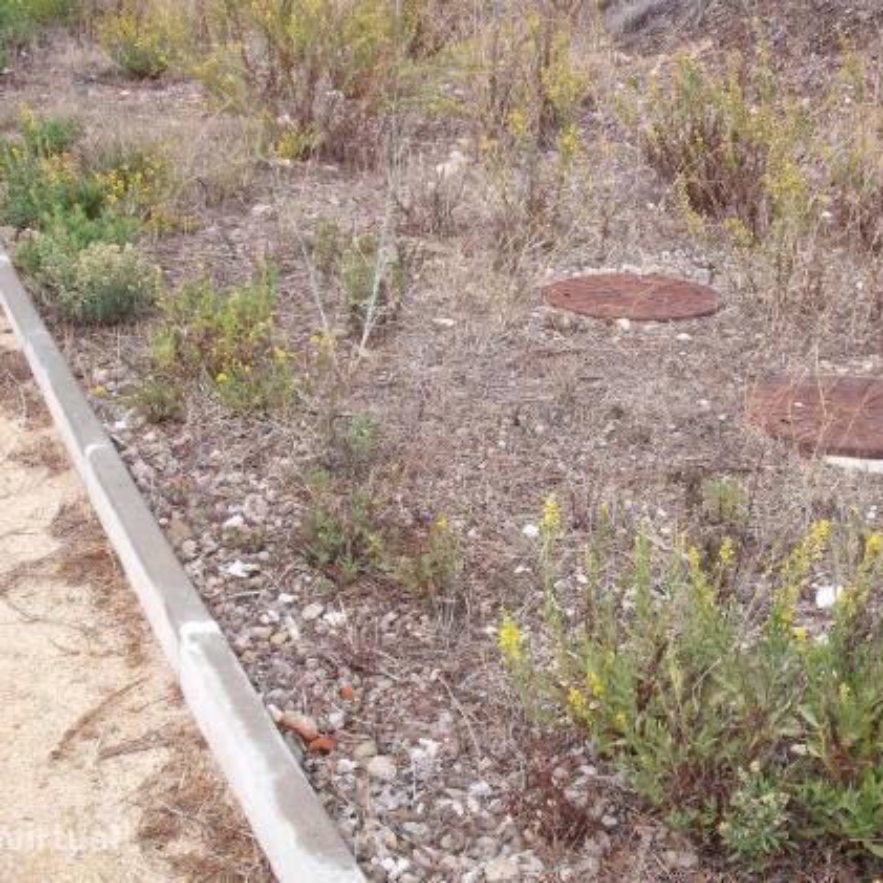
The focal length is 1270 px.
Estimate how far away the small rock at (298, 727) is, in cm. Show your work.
Edges: (283, 712), (319, 737)
True size ≈ 11.0 cm
Apparent size = sqrt((319 - 283)^2 + (737 - 712)^2) = 44 px
Depth = focal length * true size / apparent size = 1270 * 11.0 / 44 = 317.5 cm
